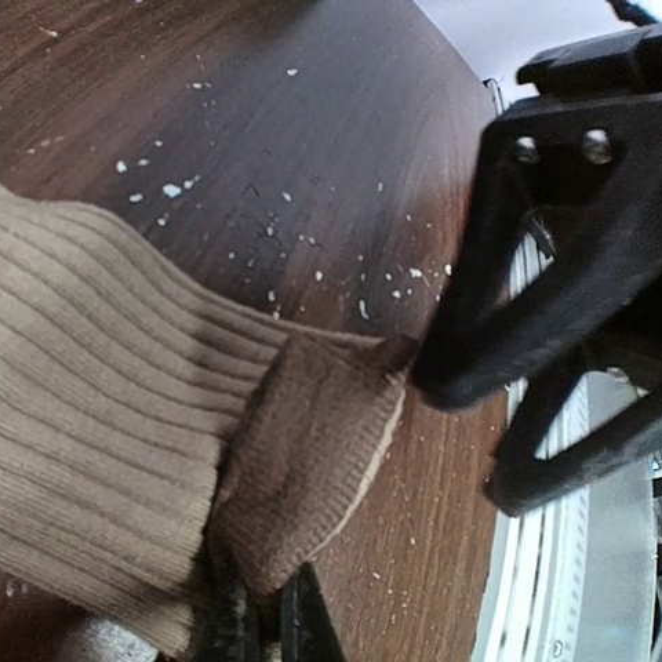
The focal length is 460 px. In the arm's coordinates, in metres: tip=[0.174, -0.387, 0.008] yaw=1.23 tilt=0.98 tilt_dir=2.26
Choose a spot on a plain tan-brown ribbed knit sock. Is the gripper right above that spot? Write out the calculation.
Plain tan-brown ribbed knit sock: pixel (28, 385)
Spot straight below the gripper: (268, 581)
Error right in the image: about -0.054 m
Error up in the image: about 0.037 m
Image right, in the arm's axes = (cos(yaw), sin(yaw)) = (cos(1.23), sin(1.23)) = (0.334, 0.942)
Image up, in the arm's axes = (-sin(yaw), cos(yaw)) = (-0.942, 0.334)
Move = error right * image right + error up * image up = -0.054 * (0.334, 0.942) + 0.037 * (-0.942, 0.334) = (-0.053, -0.039) m
Goal = tip + move = (0.174, -0.387) + (-0.053, -0.039) = (0.121, -0.426) m
Distance to move = sqrt((-0.053)^2 + (-0.039)^2) = 0.066 m
Lined up (within 0.02 m)? 0.066 >= 0.02, so no
